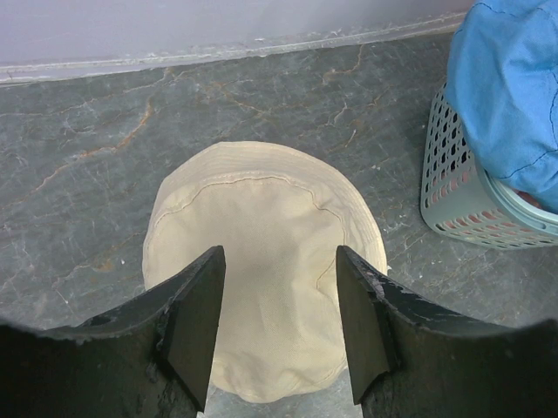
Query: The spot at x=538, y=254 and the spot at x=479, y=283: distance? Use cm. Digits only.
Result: 10.7
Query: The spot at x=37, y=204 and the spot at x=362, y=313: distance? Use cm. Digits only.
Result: 45.2
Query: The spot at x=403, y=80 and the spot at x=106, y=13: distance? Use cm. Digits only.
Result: 42.1
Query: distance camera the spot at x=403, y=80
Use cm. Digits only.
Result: 53.2
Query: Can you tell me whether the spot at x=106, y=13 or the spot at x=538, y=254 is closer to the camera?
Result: spot at x=106, y=13
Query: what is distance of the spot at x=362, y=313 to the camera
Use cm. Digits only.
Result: 9.8
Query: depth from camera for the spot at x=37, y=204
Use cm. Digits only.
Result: 41.1
